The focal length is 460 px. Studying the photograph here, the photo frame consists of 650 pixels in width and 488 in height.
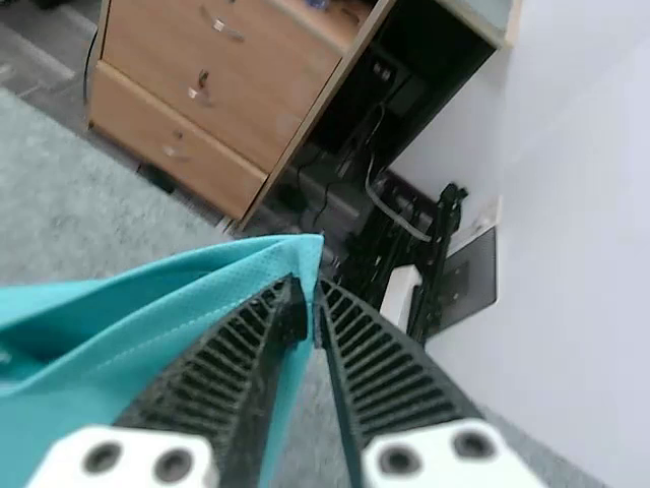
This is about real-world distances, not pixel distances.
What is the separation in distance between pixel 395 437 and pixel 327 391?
0.978ft

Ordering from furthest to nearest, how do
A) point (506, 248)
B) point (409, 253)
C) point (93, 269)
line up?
point (409, 253) → point (506, 248) → point (93, 269)

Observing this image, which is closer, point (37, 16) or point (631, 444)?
point (631, 444)

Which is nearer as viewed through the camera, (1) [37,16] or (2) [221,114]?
(2) [221,114]

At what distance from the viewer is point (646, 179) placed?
0.909m

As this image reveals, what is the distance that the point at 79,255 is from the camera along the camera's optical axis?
1.082ft

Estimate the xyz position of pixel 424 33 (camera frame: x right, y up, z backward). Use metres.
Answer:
(0.339, 0.660, -1.500)

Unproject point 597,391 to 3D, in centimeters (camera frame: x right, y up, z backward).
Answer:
(42.3, -23.5, -70.3)

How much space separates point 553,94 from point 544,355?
2.979 feet

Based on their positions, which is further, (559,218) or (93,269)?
(559,218)

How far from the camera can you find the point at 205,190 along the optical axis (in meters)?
1.369

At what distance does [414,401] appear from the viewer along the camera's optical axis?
0.288ft

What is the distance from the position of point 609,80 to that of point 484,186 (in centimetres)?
45.5

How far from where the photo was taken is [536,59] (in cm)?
143.0

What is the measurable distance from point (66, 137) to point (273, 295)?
0.332m

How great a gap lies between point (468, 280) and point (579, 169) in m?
0.384

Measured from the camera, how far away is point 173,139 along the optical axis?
1275mm

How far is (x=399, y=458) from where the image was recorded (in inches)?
2.99

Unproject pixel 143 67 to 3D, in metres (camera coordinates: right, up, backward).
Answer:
(-0.441, 0.425, -1.165)

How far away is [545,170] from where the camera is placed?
1282 mm

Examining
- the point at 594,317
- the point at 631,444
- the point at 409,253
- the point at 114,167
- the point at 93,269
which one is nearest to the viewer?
the point at 93,269

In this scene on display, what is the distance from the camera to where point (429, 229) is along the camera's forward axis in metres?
1.565

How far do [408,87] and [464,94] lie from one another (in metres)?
0.191
